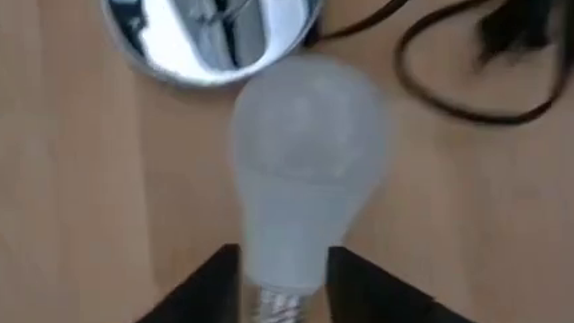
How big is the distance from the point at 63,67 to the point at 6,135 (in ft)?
0.14

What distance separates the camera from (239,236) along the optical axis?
18.7 cm

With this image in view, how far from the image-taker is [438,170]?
0.19 metres

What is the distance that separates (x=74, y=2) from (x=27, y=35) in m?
0.03

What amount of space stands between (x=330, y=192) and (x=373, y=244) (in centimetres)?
3.6

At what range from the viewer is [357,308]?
83 mm

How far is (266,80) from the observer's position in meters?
0.18

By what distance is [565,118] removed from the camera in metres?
0.20

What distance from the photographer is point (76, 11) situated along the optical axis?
8.09 inches

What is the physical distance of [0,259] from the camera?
18.5 cm

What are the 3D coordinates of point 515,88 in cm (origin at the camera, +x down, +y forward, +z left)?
(-3.1, 19.7, -9.7)

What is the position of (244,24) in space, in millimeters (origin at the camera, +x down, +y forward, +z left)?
(-60, 193, 19)

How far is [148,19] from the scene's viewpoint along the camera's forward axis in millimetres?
194

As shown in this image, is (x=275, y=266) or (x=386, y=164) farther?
(x=386, y=164)

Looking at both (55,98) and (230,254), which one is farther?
(55,98)

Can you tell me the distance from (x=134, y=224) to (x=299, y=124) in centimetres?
8.7

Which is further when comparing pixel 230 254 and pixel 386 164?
pixel 386 164

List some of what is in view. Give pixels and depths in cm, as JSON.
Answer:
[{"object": "white lightbulb", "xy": [309, 171], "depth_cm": 16.6}]
